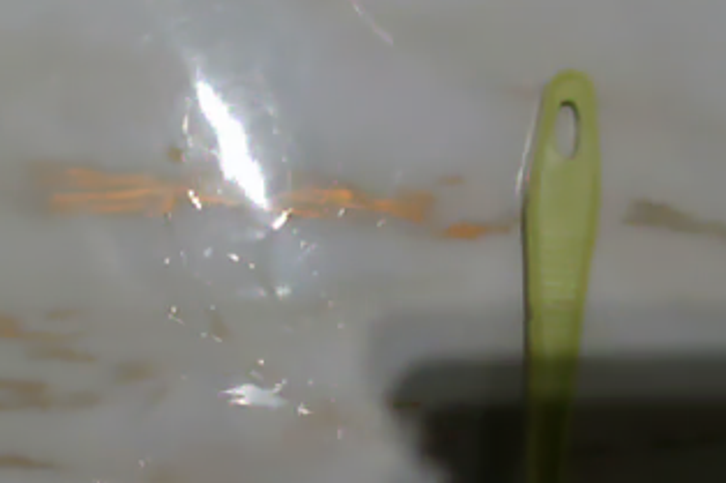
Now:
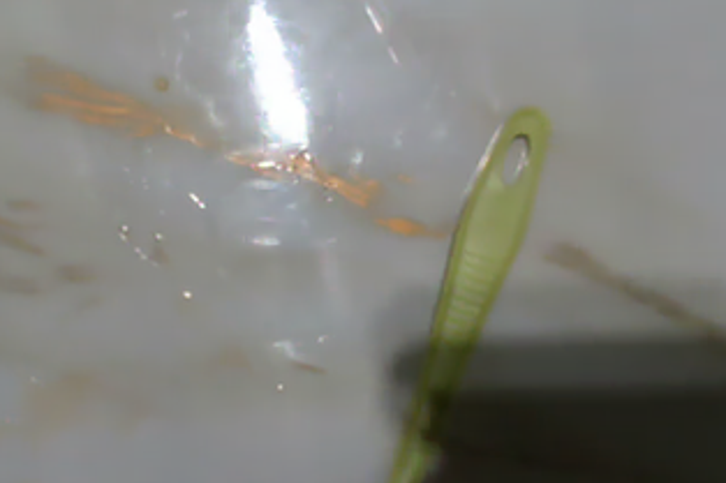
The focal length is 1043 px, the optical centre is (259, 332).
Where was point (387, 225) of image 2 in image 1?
[447, 234]
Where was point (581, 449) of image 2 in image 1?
[719, 417]
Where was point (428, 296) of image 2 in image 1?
[514, 296]
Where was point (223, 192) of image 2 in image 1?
[266, 245]
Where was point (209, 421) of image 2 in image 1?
out of view
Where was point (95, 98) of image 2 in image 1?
[109, 183]
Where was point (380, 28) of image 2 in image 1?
[386, 34]
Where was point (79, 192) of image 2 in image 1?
[116, 285]
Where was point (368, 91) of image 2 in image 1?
[391, 101]
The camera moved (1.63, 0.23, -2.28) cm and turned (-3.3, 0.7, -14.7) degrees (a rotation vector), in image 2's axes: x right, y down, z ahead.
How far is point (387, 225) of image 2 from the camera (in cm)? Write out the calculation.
In image 1: (447, 234)
Lens distortion: small
Corrected for the turn = (447, 234) rotated by (3.3, -0.7, 14.7) degrees = (461, 224)
Disparity in x = 461 − 387 = 74 px
Pixels from centre = 461 − 259 = 202 px
Depth = (focal length × move right − pixels from centre × move ahead) ÷ disparity = (1043 × 1.63 − 202 × (-2.28)) ÷ 74 = (1700.09 − (-460.56)) ÷ 74 = 2160.65 ÷ 74 = 29.2 cm
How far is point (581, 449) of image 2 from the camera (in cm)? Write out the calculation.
In image 1: (719, 417)
Lens distortion: small
Corrected for the turn = (719, 417) rotated by (3.3, -0.7, 14.7) degrees = (673, 468)
Disparity in x = 673 − 581 = 92 px
Pixels from centre = 673 − 259 = 414 px
Depth = (focal length × move right − pixels from centre × move ahead) ÷ disparity = (1043 × 1.63 − 414 × (-2.28)) ÷ 92 = (1700.09 − (-943.92)) ÷ 92 = 2644.01 ÷ 92 = 28.7 cm
